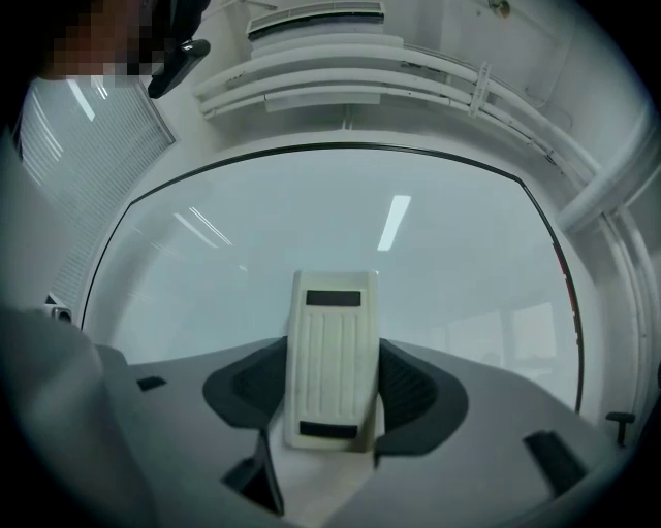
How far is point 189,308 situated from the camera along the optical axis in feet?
0.419

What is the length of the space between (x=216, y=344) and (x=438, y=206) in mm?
272

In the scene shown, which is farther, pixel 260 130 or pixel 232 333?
pixel 260 130

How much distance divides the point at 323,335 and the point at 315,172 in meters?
0.202

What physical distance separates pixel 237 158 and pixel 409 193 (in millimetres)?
326

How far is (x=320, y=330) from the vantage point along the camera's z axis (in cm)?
8.3

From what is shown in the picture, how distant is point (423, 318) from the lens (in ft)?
0.360

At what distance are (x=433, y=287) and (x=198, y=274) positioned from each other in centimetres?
23.9

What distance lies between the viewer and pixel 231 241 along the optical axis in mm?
159

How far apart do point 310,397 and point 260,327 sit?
70 mm

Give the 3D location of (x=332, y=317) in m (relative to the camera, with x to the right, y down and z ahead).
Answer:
(0.000, 0.031, 0.085)

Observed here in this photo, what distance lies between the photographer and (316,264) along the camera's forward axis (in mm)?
137

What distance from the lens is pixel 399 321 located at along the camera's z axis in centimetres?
11.1

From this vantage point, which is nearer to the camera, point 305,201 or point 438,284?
point 438,284

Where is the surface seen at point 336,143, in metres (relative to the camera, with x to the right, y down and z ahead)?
(0.008, -0.206, 0.230)

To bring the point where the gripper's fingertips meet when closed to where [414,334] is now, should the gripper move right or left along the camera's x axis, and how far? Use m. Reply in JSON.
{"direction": "right", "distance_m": 0.071}

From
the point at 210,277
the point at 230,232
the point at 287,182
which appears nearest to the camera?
the point at 210,277

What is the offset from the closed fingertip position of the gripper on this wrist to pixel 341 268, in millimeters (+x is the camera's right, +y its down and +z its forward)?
(15, -48, 27)

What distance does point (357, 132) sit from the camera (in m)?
0.863

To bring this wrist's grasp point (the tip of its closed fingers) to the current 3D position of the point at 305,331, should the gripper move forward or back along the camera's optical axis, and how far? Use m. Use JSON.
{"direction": "back", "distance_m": 0.024}

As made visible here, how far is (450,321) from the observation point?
0.347 feet

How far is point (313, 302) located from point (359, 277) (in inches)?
1.24

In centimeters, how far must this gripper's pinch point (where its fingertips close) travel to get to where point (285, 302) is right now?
4.2

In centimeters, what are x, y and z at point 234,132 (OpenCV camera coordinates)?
(-94.4, -127.6, 110.5)

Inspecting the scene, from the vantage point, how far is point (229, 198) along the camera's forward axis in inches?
7.68

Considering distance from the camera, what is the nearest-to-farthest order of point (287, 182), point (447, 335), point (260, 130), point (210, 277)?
point (447, 335) < point (210, 277) < point (287, 182) < point (260, 130)

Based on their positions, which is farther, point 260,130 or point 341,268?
point 260,130
